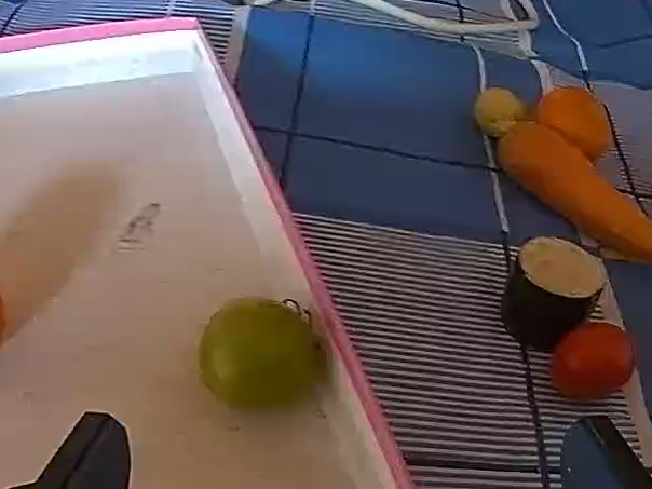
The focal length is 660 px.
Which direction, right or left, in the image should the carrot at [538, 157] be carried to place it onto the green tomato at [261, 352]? left
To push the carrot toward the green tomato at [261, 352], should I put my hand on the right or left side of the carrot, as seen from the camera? right
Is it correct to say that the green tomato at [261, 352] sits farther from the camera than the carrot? no
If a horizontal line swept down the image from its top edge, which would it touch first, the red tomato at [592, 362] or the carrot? the carrot
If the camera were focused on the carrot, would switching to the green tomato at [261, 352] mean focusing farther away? no
